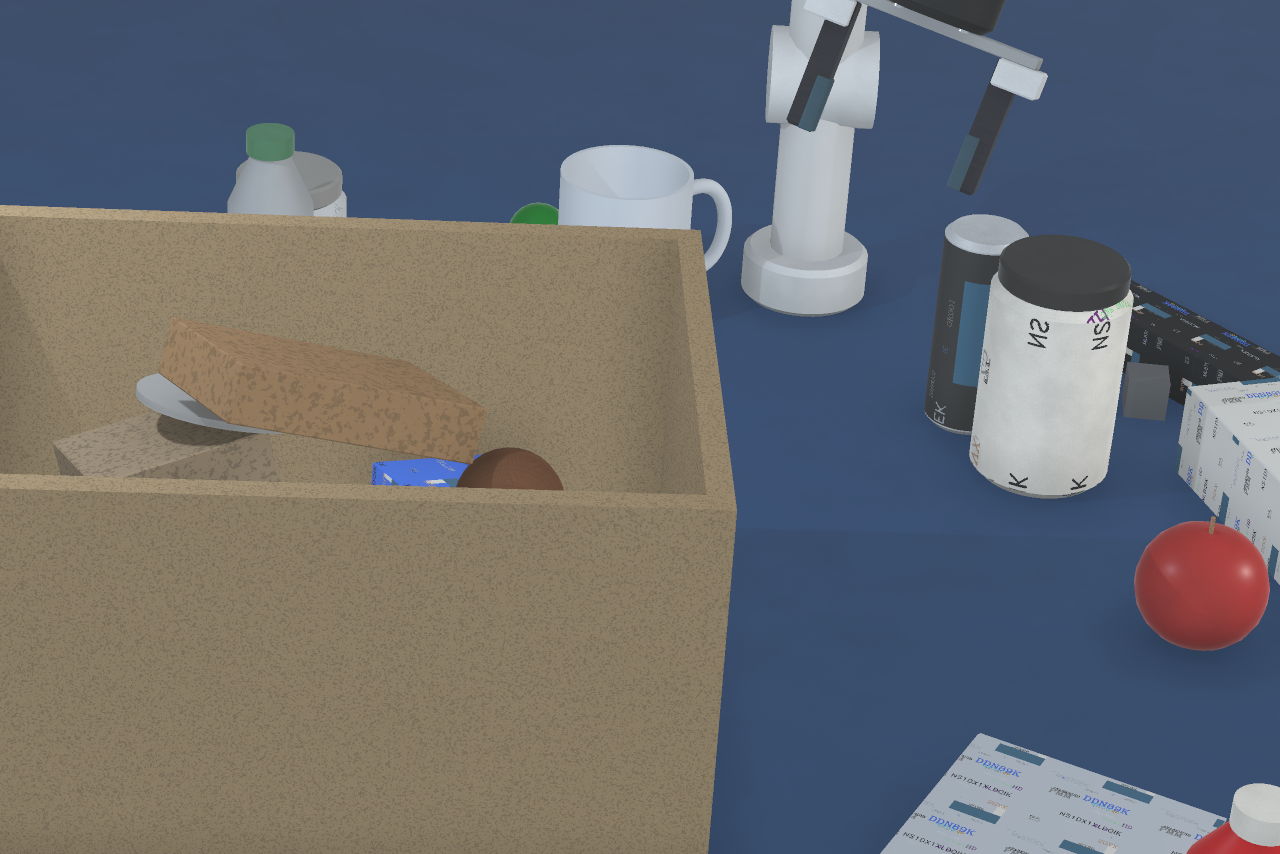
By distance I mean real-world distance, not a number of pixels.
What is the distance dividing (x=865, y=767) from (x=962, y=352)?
0.381 metres

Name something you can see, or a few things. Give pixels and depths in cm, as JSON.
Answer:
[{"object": "block", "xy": [1146, 391], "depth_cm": 192.3}, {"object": "box", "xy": [321, 392], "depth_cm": 145.2}]

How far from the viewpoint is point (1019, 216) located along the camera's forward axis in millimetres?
2198

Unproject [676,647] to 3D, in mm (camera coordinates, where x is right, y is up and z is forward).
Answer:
(17, -104, 1402)

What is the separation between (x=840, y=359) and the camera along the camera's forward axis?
1981 mm

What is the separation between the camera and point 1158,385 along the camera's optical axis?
6.299 feet

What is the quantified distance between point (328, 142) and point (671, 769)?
0.926 meters

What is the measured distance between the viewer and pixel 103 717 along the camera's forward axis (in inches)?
55.46

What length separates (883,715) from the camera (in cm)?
161.8

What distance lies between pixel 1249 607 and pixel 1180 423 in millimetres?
290

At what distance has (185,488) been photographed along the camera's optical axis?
1.355 metres

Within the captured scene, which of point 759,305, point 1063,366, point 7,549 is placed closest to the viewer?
point 7,549

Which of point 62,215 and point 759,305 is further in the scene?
point 759,305

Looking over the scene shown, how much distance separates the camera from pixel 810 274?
2016 millimetres

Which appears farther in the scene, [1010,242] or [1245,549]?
[1010,242]

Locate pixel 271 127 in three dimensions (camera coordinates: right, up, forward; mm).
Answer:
(-231, 188, 1866)

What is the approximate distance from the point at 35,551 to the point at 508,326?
1.182 ft

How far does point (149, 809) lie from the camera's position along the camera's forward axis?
143.6 centimetres
